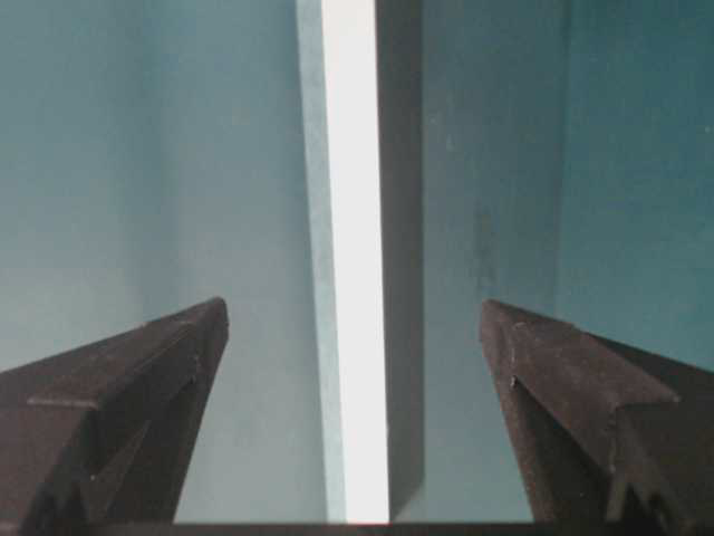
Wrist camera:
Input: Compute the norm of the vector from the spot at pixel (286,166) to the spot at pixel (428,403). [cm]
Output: 11.0
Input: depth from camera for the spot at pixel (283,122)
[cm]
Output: 25.8
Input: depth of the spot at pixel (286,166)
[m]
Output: 0.263
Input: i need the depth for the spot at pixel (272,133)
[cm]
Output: 26.0
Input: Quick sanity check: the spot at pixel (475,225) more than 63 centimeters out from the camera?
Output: No
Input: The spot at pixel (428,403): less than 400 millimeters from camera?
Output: Yes
